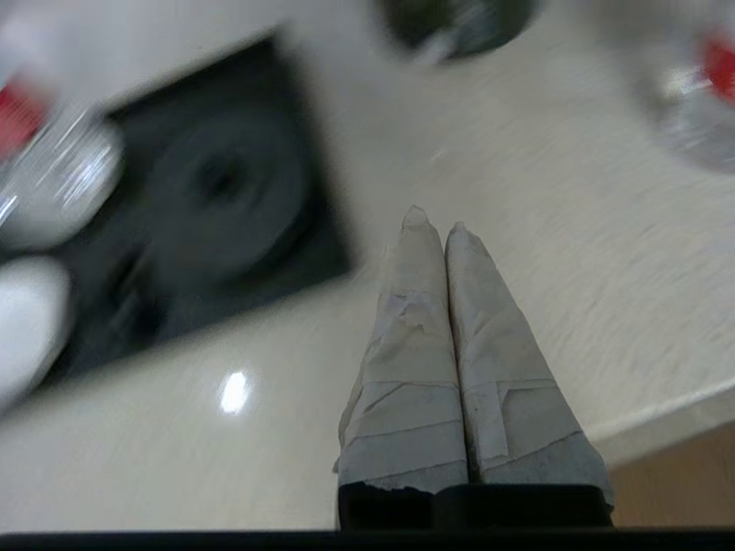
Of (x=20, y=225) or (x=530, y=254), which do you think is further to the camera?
(x=20, y=225)

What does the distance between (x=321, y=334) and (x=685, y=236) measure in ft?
0.680

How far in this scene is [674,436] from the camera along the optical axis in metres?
0.215

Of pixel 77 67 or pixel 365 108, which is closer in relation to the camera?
pixel 365 108

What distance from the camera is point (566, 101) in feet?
1.010

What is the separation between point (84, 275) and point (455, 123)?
0.911 feet

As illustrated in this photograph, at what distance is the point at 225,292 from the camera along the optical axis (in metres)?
0.321

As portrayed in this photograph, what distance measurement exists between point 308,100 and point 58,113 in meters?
0.180

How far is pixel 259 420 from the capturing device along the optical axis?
0.281 meters

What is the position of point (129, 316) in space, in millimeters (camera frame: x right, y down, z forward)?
(-155, 27, 331)

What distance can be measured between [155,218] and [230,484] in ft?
0.620

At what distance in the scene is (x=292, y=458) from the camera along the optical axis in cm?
26.7

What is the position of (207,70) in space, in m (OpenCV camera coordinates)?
(-0.133, -0.171, 0.419)

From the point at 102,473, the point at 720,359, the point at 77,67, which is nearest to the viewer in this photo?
the point at 720,359

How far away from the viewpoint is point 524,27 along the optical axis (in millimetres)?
332

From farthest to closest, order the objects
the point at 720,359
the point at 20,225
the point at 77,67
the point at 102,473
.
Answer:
the point at 77,67, the point at 20,225, the point at 102,473, the point at 720,359

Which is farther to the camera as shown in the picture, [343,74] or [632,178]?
[343,74]

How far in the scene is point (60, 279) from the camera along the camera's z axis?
1.180ft

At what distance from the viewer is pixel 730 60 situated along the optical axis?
196mm

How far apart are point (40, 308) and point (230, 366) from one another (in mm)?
154

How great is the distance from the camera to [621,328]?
24.1cm

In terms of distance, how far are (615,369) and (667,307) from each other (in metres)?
0.042

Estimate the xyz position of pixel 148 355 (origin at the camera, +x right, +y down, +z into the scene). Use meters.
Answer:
(-0.136, 0.050, 0.315)
